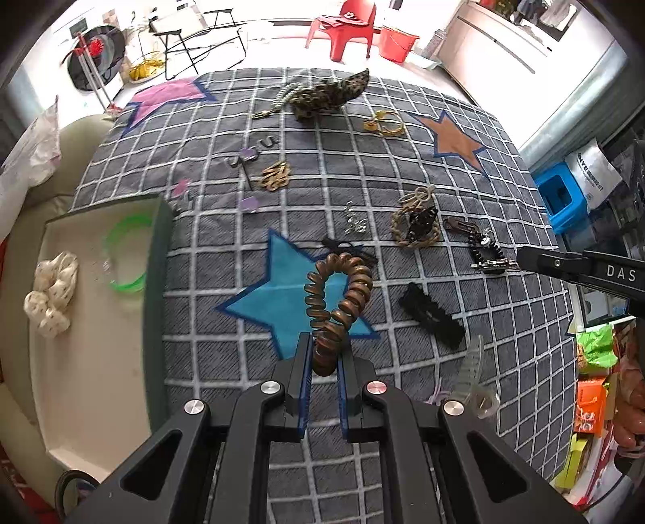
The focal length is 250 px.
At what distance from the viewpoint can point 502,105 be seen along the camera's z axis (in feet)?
3.542

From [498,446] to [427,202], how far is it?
0.261 meters

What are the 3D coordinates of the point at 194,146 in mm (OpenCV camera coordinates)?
(-159, -157, 244)

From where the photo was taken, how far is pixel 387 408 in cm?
7.0

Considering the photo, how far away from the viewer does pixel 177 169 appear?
230 millimetres

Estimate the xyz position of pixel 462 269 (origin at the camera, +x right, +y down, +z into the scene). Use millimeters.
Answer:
(151, -6, 245)

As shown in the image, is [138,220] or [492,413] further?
[138,220]

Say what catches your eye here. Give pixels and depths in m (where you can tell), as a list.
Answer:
- tray (161,250): 0.188 m
- checked blanket (403,169): 0.271 m
- bronze spiral hair tie (338,294)

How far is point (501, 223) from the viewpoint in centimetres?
27.8

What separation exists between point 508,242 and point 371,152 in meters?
0.221

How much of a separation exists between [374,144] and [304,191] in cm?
12.1

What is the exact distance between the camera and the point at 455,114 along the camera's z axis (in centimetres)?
34.8

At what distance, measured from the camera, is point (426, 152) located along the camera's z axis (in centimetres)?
29.0

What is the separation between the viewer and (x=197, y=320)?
192 millimetres

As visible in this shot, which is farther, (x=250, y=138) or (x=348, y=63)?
(x=348, y=63)

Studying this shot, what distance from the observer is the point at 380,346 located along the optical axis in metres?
0.208

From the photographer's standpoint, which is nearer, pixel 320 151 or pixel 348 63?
pixel 320 151

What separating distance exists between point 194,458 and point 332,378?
0.511 feet
